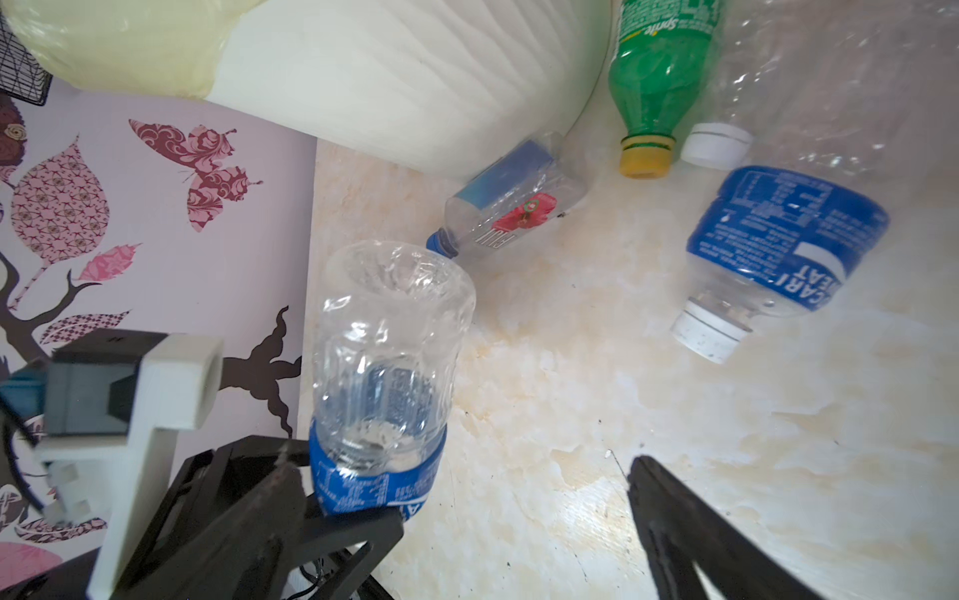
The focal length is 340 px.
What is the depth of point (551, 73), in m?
0.24
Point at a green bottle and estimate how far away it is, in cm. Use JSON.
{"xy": [667, 30], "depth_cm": 19.1}
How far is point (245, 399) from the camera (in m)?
0.64
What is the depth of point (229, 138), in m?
0.62
